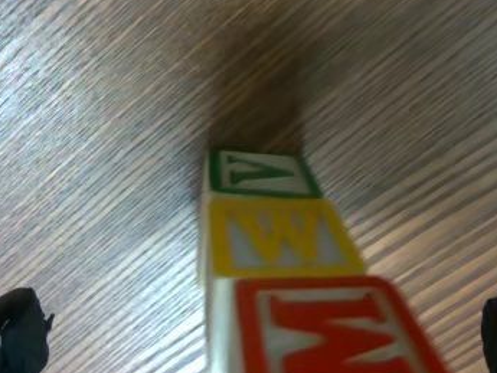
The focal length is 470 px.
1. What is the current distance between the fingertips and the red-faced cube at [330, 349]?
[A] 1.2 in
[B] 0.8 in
A
